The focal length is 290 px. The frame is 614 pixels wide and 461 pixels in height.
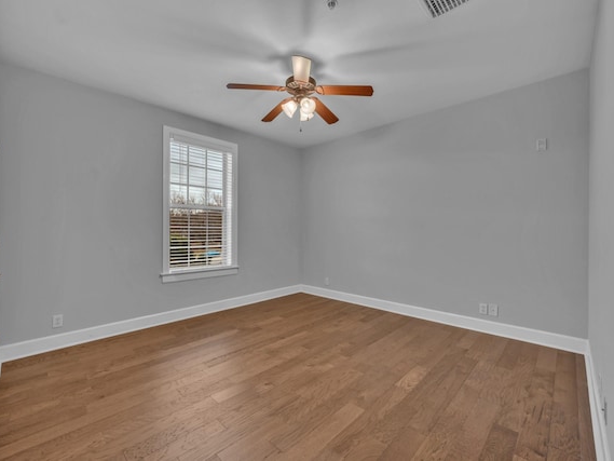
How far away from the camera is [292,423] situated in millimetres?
1785

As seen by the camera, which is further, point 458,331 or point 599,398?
point 458,331

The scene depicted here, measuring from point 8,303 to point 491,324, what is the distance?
4.84m

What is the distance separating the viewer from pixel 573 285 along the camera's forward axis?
2815 millimetres

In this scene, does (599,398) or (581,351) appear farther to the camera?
(581,351)

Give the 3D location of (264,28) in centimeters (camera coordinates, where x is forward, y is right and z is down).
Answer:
(217, -32, -151)

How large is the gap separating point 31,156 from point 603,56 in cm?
457

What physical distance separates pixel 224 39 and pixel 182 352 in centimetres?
279

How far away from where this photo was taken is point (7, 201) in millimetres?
2593

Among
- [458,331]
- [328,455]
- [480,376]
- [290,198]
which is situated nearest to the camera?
[328,455]

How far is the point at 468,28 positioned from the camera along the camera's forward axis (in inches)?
86.1

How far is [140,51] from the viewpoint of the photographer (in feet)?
8.04

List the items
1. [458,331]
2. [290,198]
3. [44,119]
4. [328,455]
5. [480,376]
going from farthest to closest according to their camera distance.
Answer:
[290,198], [458,331], [44,119], [480,376], [328,455]

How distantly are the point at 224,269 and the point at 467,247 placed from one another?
3.25m

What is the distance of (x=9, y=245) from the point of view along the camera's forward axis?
2609mm

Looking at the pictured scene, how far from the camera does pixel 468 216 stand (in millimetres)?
3455

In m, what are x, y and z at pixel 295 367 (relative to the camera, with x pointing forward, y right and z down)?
(2.50, -0.10, 1.18)

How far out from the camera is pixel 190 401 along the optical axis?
6.59 feet

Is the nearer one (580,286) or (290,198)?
(580,286)

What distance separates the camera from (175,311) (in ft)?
12.2

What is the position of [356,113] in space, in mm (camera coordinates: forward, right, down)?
(3811, 649, -1530)

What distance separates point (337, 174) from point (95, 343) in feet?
12.8

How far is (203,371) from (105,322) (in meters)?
1.54
